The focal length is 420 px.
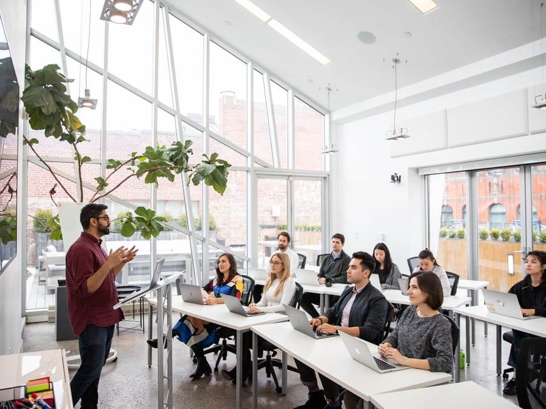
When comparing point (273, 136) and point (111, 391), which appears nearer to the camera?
point (111, 391)

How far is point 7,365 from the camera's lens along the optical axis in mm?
2273

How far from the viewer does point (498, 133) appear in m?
5.94

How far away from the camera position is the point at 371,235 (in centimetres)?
814

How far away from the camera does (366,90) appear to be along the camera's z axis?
25.1ft

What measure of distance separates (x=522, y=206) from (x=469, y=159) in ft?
3.21

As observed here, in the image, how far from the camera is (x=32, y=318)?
6.56 m

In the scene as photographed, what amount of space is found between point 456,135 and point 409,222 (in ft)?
5.52

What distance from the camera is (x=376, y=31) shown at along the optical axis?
19.6ft

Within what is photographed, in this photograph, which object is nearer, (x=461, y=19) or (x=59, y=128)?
(x=59, y=128)

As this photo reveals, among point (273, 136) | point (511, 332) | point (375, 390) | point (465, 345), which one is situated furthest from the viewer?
point (273, 136)

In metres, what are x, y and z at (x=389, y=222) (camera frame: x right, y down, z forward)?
(2.15, 0.33, 7.77)

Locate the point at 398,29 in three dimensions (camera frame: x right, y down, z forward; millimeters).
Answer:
(1718, -2407, 5793)

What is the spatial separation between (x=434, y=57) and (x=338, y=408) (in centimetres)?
511

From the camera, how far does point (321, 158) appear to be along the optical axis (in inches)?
358

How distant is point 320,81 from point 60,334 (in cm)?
613

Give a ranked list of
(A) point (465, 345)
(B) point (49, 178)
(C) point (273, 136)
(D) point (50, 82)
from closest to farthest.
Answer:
1. (D) point (50, 82)
2. (A) point (465, 345)
3. (B) point (49, 178)
4. (C) point (273, 136)

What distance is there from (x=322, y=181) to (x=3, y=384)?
7655mm

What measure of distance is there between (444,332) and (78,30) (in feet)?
23.2

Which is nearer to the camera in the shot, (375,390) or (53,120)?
(375,390)

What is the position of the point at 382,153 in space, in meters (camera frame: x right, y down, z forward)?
(2.07, -0.97, 7.94)

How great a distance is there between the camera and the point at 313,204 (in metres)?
9.04

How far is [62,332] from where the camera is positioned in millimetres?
5631
